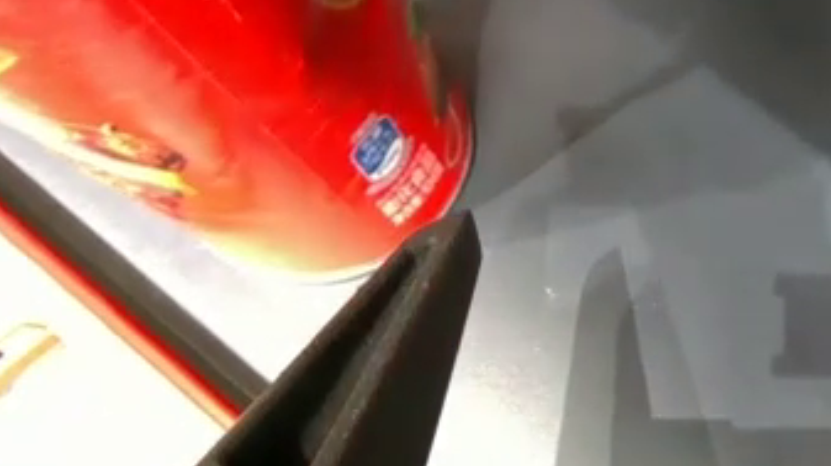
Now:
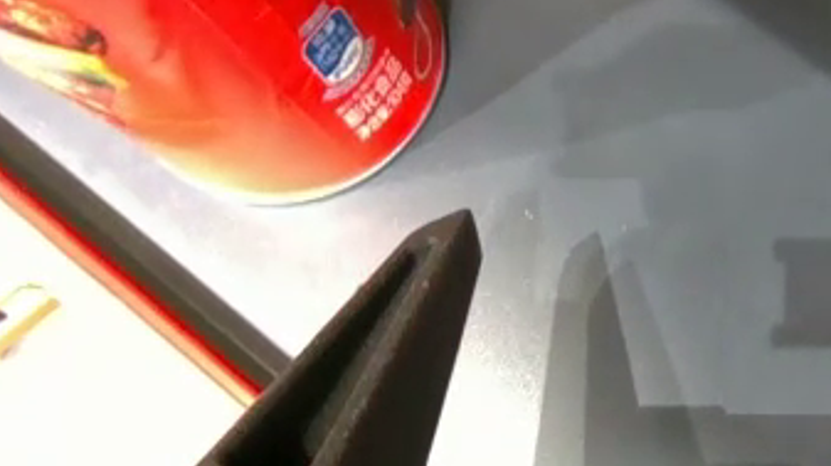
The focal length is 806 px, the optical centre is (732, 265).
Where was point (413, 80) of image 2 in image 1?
[444, 168]
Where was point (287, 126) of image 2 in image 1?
[330, 217]
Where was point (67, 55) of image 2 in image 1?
[148, 171]
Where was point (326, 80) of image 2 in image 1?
[370, 177]
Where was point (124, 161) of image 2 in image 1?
[170, 239]
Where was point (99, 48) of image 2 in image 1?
[178, 166]
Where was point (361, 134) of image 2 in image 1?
[396, 221]
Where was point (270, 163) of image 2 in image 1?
[312, 249]
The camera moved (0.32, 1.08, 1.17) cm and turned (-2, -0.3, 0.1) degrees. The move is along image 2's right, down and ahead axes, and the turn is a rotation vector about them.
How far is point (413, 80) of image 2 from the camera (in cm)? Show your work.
Same point in image 1: (444, 168)
Lens distortion: small
Corrected for the turn = (444, 168) rotated by (2, 0.3, -0.1) degrees = (447, 140)
Parallax in y = 140 − 80 = 60 px
Pixels from centre = 140 − 265 = -125 px
Depth = (focal length × move down − pixels from centre × move ahead) / parallax = (806 × 1.08 − (-125) × 1.17) / 60 = (870.48 − (-146.25)) / 60 = 1016.73 / 60 = 16.9 cm
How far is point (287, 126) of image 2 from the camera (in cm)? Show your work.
Same point in image 1: (330, 217)
Lens distortion: small
Corrected for the turn = (330, 217) rotated by (2, 0.3, -0.1) degrees = (334, 190)
Parallax in y = 190 − 126 = 64 px
Pixels from centre = 190 − 265 = -75 px
Depth = (focal length × move down − pixels from centre × move ahead) / parallax = (806 × 1.08 − (-75) × 1.17) / 64 = (870.48 − (-87.75)) / 64 = 958.23 / 64 = 15.0 cm
